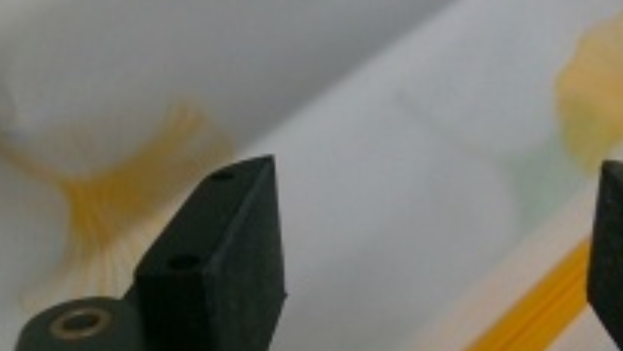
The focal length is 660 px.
Prompt: distance from camera to point <152, 304> (mm)?
Response: 78 millimeters

Prompt: I'd like the distance from the camera to point <176, 279>. Use mm.
Response: 76 millimeters

Prompt: Report the depth value at point <222, 282>. Use mm.
Response: 79 millimeters

Prompt: how far away is point <198, 331> from the camera in this shot
Use mm.
Response: 77 millimeters

